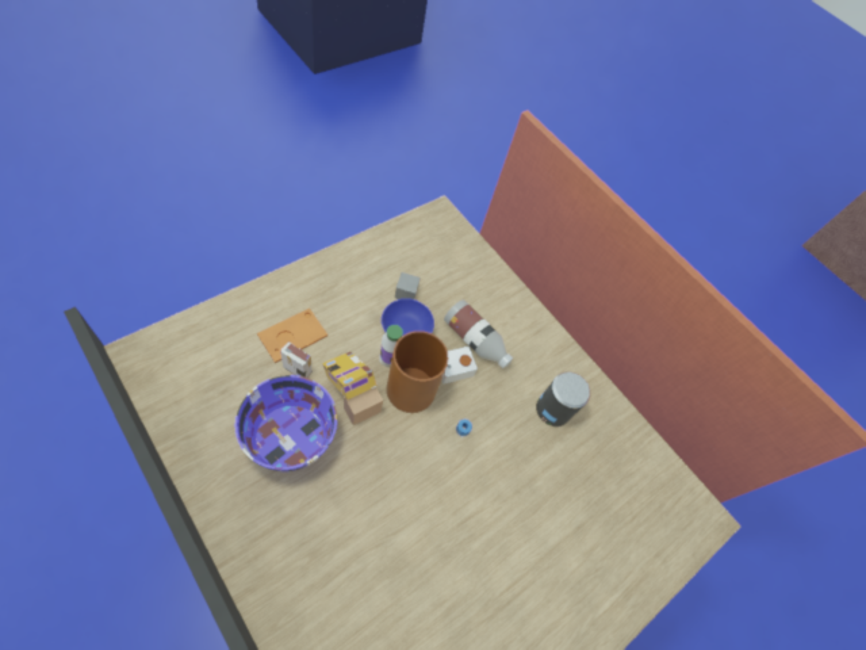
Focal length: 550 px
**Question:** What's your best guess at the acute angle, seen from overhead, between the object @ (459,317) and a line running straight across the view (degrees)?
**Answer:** ~47 degrees

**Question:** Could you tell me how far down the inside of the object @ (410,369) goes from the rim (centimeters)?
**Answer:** ~14.6 centimeters

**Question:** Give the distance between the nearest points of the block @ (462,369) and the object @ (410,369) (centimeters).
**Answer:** ~1.8 centimeters

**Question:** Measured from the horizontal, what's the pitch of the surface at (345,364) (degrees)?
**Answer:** ~39 degrees

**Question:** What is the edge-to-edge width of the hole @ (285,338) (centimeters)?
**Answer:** ~3.4 centimeters

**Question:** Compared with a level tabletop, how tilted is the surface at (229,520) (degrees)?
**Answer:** ~0 degrees

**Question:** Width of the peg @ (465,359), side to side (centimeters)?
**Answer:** ~2.6 centimeters

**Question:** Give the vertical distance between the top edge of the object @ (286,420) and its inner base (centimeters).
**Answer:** ~8.3 centimeters

